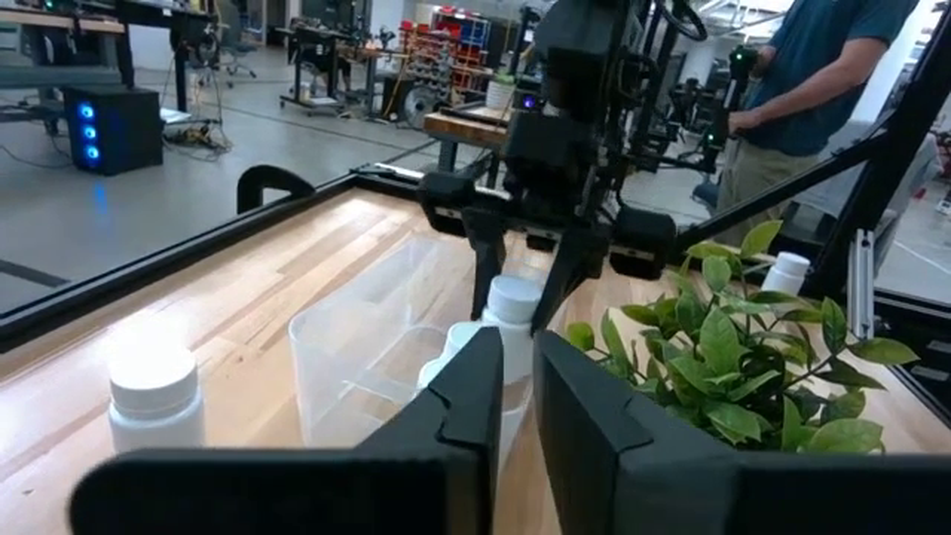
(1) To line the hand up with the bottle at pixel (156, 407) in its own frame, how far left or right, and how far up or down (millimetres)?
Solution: Shift 162mm left and 81mm down.
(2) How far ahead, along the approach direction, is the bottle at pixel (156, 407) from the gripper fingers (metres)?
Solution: The bottle at pixel (156, 407) is 0.091m ahead.
